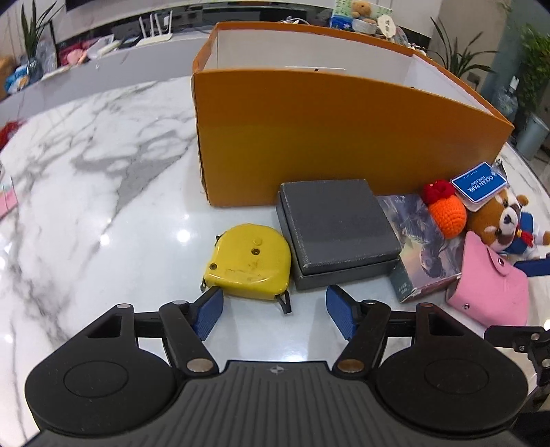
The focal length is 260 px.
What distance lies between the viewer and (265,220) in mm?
204

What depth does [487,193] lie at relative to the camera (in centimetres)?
16.4

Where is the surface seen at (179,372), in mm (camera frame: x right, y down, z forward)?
(-28, 39, 59)

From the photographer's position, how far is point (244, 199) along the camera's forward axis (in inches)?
7.96

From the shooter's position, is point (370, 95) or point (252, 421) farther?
point (370, 95)

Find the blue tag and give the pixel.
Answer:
[479,182]

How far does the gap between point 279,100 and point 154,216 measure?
134 millimetres

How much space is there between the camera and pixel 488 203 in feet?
0.556

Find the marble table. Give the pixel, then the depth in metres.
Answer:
[86, 171], 0.209 metres

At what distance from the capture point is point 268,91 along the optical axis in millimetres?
132

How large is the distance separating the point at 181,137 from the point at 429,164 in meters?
0.250

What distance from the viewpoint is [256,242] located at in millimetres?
163

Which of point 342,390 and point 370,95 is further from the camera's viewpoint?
point 370,95

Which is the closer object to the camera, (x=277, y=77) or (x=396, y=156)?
(x=277, y=77)

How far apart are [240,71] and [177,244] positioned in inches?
5.08

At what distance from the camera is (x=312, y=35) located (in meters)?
0.260

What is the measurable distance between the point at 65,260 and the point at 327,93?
230mm

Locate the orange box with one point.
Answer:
[337, 137]

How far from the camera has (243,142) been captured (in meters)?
0.159

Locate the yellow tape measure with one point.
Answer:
(249, 261)

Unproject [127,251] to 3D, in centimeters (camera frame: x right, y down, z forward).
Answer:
(-11.8, 1.5, 17.1)
